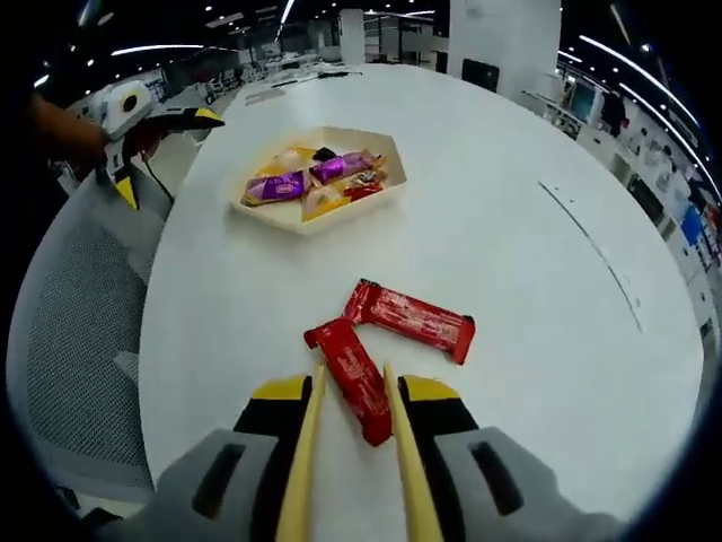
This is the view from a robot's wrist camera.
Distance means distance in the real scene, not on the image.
The direct distance between pixel (x=327, y=291) and pixel (x=436, y=264) works out to 9.6 cm.
When pixel (x=327, y=291) and pixel (x=388, y=122) are compared by distance to the camera, the closer is pixel (x=327, y=291).
The distance between the lens and pixel (x=240, y=290) is 19.3 cm.
The distance between the camera and pixel (x=436, y=264) comes out to 20.0 cm.
